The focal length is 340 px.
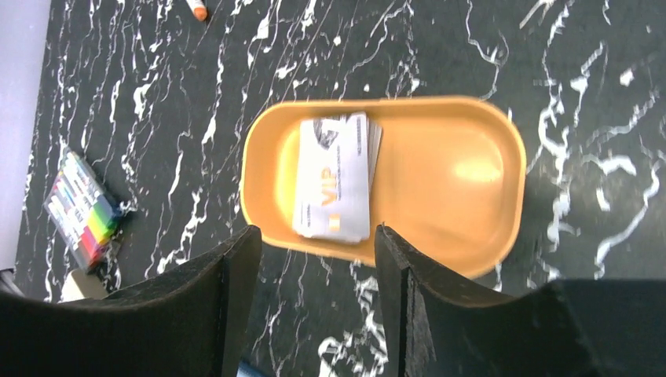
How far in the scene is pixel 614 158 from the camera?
18.8cm

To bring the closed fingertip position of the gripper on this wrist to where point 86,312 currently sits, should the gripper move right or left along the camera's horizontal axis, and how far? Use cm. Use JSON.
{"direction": "left", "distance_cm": 2.4}

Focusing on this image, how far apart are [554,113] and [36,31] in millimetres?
695

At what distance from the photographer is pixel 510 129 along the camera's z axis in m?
0.176

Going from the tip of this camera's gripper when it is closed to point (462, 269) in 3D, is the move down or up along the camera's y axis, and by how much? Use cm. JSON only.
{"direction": "down", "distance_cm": 3.0}

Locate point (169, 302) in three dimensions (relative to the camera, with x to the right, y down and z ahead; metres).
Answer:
(-0.032, 0.022, 0.067)

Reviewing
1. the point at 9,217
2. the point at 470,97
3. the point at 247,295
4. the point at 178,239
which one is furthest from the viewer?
the point at 9,217

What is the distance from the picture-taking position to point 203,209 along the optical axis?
343 millimetres

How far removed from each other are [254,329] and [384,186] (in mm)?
181

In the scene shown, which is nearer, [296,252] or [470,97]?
[470,97]

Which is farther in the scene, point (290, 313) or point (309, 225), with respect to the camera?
point (290, 313)

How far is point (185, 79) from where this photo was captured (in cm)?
35.6

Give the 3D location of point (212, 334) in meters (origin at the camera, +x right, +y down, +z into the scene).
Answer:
(-0.032, 0.037, 0.088)

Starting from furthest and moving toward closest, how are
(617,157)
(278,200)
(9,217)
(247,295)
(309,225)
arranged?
(9,217) > (278,200) > (309,225) > (617,157) > (247,295)

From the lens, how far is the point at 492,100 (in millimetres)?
217

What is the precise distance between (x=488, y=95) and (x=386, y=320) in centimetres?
16.8

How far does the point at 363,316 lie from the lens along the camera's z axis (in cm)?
26.0

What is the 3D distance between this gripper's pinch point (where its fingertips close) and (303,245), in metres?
0.104

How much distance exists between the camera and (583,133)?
19.4 centimetres

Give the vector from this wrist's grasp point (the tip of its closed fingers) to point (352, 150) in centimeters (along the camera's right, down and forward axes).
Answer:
(2.1, -4.7, 8.9)

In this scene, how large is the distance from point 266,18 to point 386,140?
16.6 cm

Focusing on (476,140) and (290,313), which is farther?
(290,313)

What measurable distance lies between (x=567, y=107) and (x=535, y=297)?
20.5 centimetres

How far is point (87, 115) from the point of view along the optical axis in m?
0.448

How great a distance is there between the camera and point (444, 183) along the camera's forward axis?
0.745 ft

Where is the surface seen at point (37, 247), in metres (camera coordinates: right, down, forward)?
(-0.457, 0.085, 0.520)

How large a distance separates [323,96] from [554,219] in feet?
0.606
